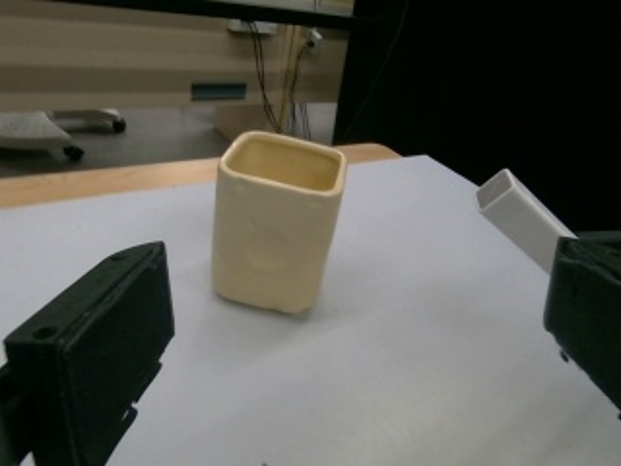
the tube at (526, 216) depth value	0.188m.
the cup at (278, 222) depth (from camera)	0.270m.
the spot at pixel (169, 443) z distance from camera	0.227m.
